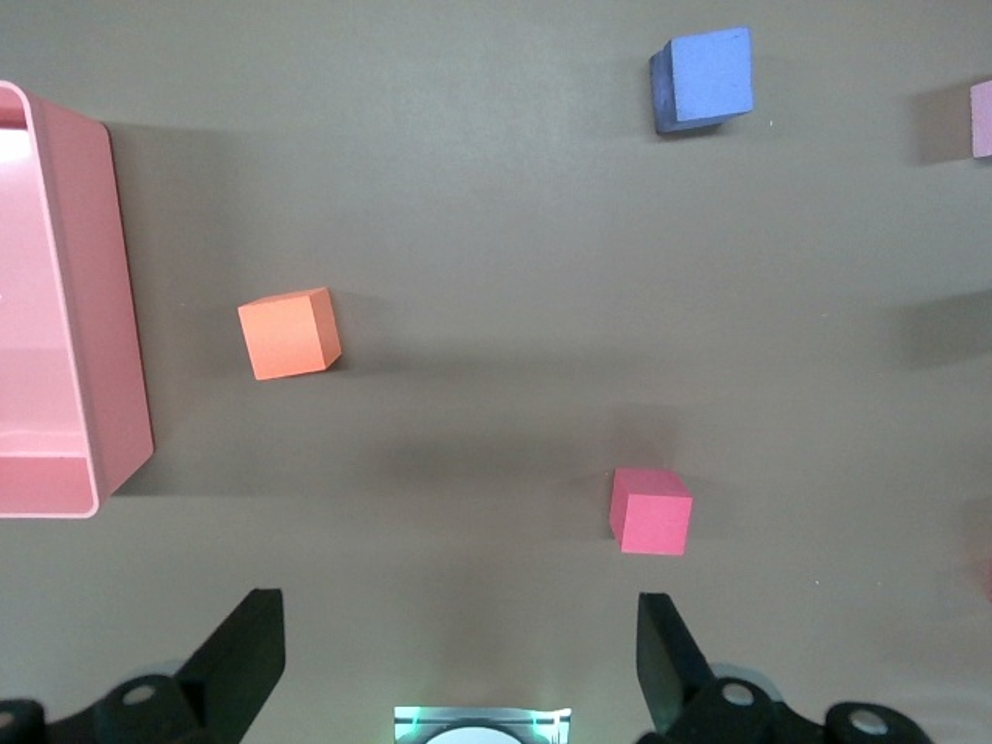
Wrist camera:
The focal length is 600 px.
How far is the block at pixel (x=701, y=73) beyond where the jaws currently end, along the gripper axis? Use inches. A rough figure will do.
12 in.
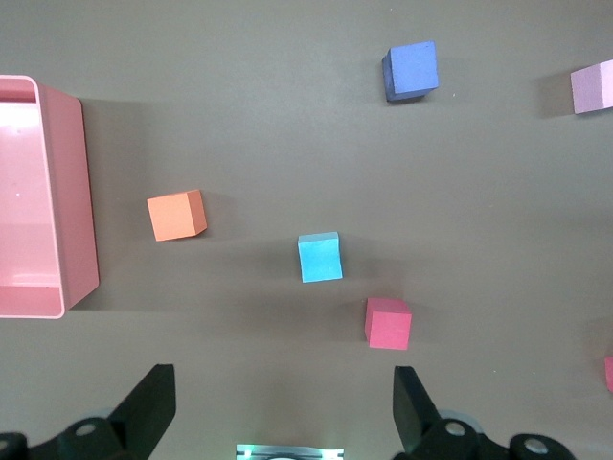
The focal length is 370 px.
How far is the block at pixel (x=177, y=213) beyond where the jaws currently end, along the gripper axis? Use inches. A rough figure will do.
15 in.
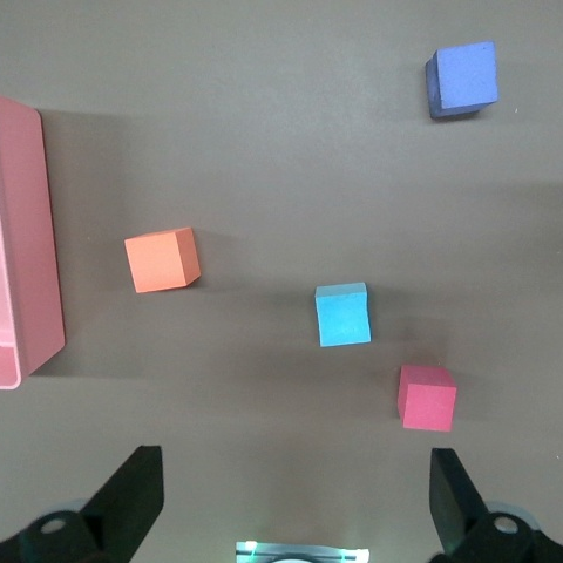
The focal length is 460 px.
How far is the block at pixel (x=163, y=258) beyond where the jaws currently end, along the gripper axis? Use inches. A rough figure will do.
14 in.
